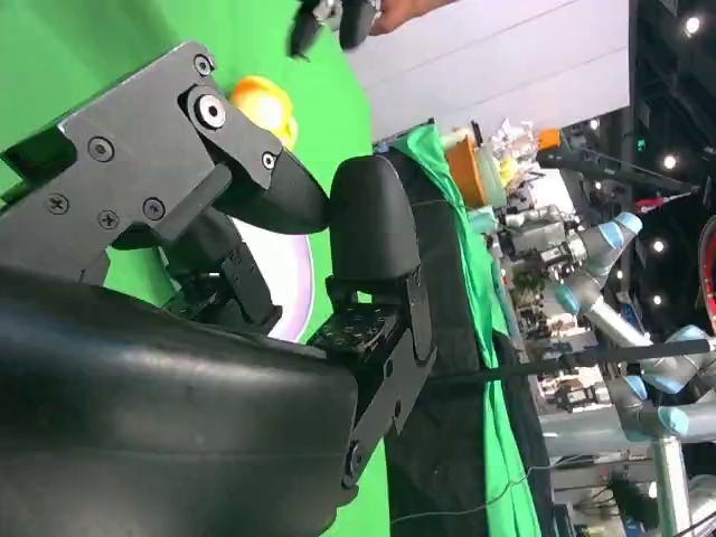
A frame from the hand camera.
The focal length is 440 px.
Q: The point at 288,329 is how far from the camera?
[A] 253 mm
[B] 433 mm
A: [B] 433 mm
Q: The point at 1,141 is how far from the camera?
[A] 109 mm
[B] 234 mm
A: [B] 234 mm
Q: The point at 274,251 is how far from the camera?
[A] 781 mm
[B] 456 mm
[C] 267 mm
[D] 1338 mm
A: [B] 456 mm
